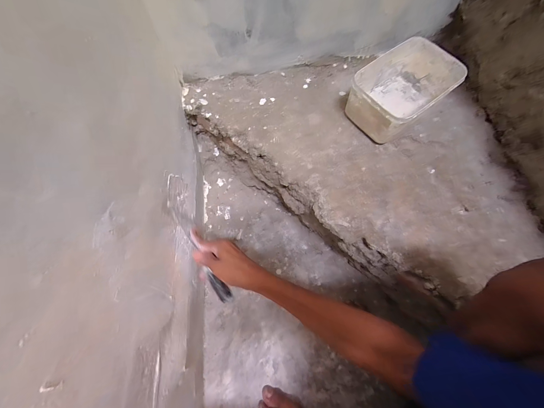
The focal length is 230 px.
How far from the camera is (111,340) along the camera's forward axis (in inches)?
9.63

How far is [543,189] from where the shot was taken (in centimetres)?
40.7

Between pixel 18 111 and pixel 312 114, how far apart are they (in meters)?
0.45

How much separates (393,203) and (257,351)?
44.9cm

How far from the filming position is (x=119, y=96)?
289 mm

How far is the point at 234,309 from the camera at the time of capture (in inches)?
22.04

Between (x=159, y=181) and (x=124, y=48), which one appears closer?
(x=124, y=48)

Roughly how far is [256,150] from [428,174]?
1.141 ft

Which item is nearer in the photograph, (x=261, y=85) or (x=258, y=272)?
(x=258, y=272)

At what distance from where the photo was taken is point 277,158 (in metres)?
0.46

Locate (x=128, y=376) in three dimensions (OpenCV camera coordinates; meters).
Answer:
(-0.167, 0.201, 0.268)

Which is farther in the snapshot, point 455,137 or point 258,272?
point 455,137

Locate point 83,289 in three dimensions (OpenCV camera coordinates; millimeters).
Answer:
(-177, 80, 215)

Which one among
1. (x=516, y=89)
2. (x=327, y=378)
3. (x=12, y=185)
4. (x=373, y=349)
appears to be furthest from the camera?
(x=327, y=378)

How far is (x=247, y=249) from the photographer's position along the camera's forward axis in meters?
0.61

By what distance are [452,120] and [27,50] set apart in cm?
64.8

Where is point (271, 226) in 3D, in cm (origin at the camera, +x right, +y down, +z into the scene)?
(-0.1, 6.1, 62.3)

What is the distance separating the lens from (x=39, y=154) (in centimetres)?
18.2

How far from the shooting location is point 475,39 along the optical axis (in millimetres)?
481

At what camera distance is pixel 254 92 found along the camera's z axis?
0.54 meters

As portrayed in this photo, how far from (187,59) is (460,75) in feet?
1.79

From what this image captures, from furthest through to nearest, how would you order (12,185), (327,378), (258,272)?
1. (327,378)
2. (258,272)
3. (12,185)

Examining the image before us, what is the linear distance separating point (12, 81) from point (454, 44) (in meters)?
0.76
